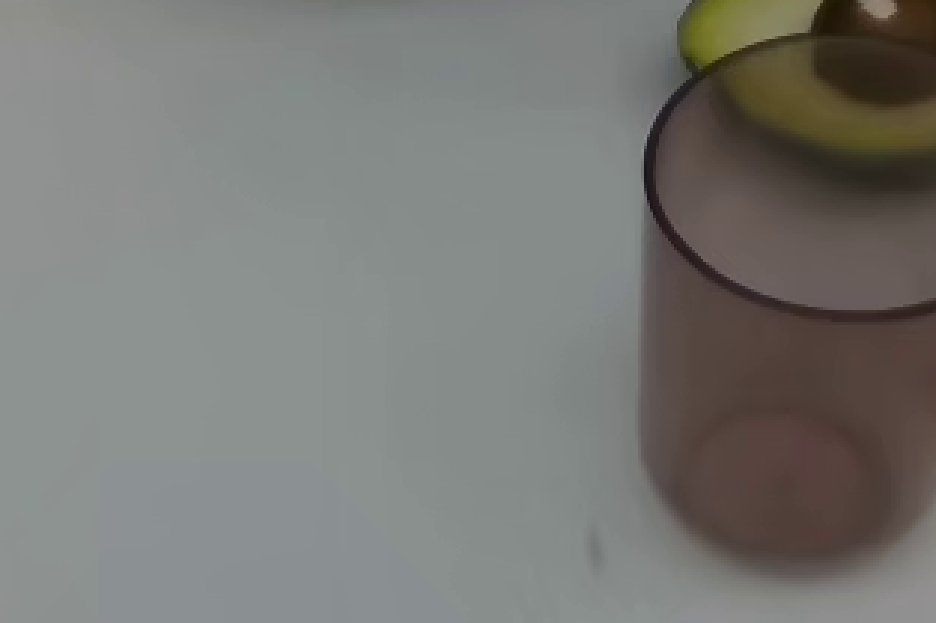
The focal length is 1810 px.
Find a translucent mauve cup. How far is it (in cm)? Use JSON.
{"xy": [833, 242], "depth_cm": 34.5}
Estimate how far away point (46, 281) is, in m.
0.428
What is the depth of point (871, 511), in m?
0.350
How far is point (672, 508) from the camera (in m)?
0.375
